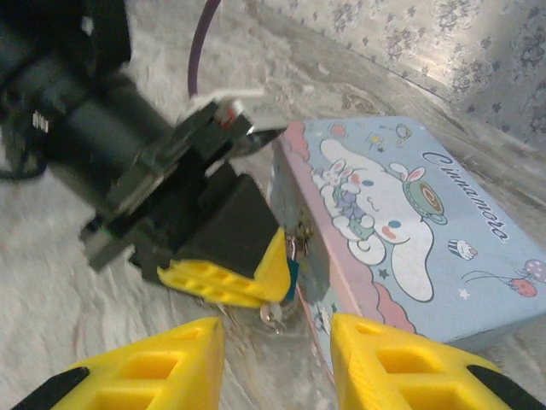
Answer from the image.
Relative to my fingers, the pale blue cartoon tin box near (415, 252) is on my right.
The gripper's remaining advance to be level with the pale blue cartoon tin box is 0.084 metres.
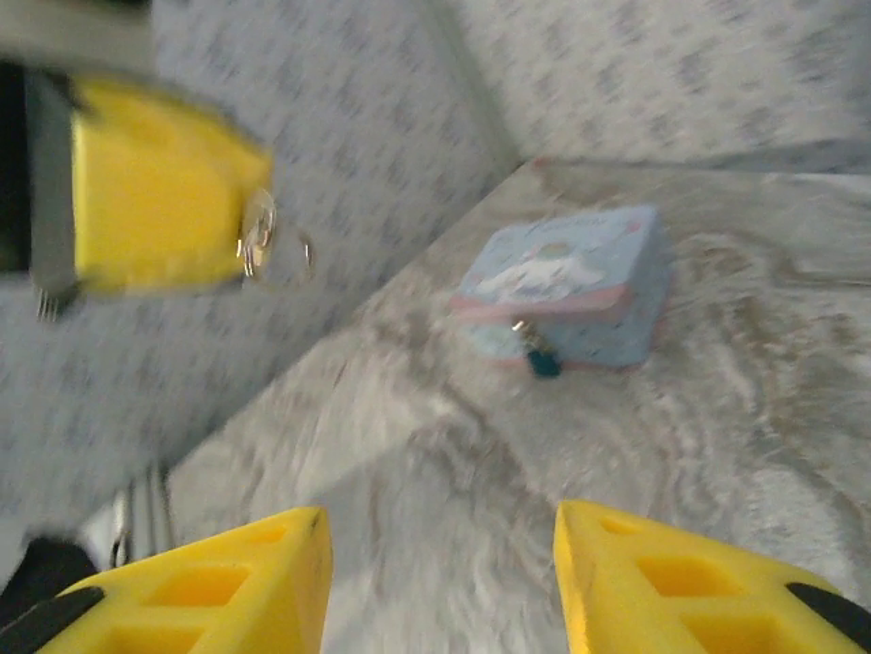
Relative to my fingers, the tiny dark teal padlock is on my right.
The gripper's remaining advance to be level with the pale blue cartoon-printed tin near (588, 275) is 0.338 metres.
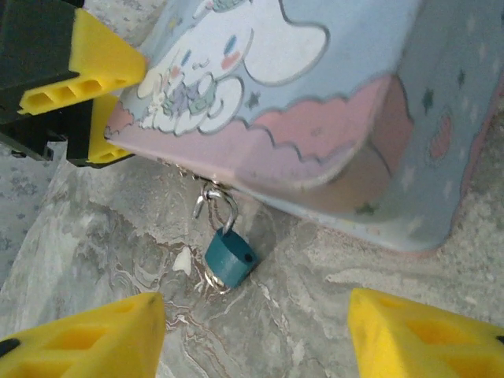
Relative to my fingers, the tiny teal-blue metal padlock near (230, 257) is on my left.
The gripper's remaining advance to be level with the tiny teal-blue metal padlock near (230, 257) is 0.053 metres.
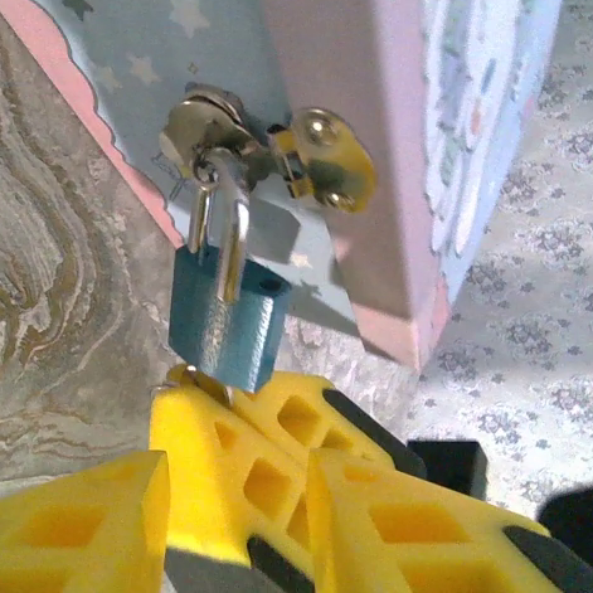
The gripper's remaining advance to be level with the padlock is 0.015 metres.
